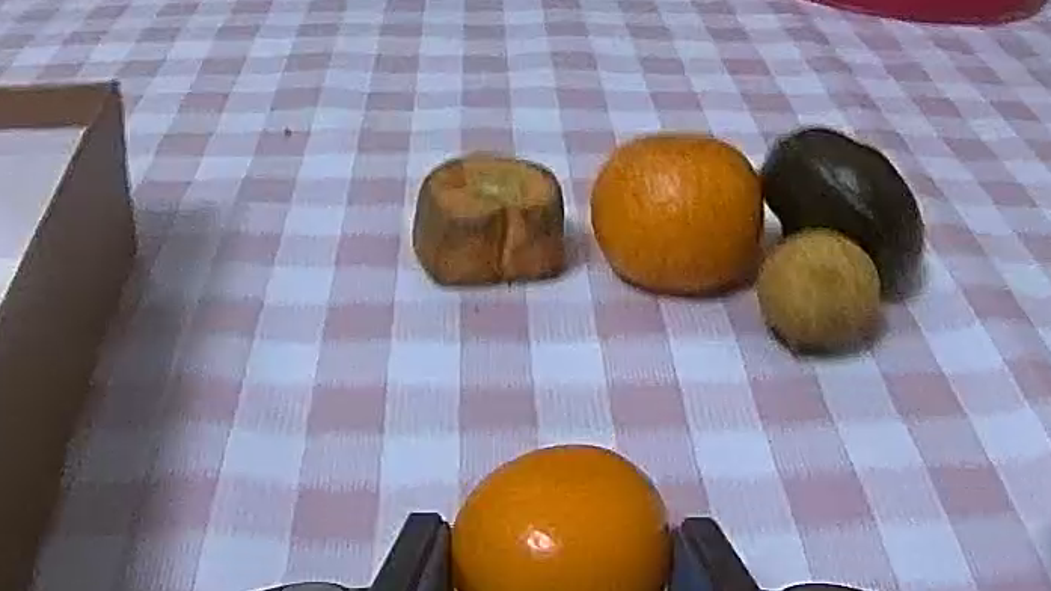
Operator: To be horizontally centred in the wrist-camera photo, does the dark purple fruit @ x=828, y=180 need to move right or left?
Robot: left
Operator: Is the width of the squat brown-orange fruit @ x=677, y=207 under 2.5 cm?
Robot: no
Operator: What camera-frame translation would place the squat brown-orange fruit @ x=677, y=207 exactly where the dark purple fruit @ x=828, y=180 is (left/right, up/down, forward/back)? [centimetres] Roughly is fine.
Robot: right 3 cm, up 1 cm and back 0 cm
